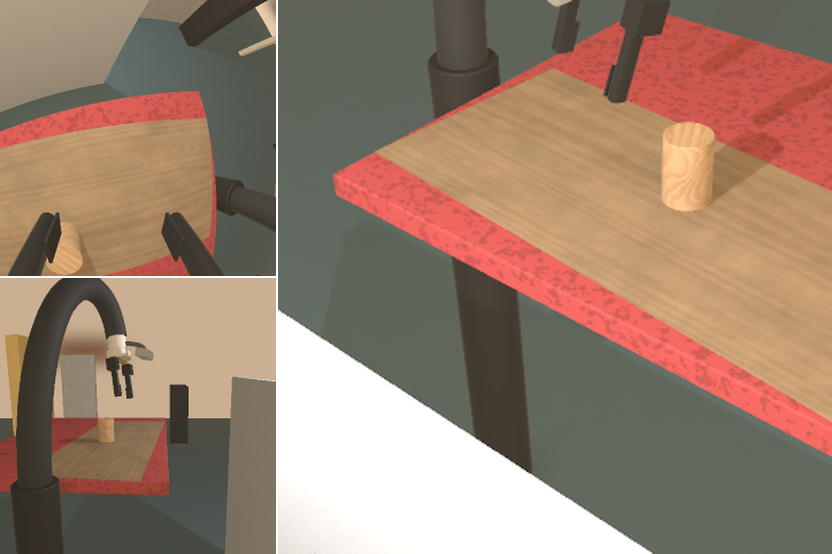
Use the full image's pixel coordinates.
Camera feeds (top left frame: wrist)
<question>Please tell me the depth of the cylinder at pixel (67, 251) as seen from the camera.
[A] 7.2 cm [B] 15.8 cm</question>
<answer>[B]</answer>
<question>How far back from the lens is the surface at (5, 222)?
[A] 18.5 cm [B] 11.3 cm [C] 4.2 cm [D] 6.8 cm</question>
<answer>[A]</answer>
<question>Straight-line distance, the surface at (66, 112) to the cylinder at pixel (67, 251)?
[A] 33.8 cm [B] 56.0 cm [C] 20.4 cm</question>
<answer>[C]</answer>
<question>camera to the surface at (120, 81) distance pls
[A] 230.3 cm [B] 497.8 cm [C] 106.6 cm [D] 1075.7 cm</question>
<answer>[C]</answer>
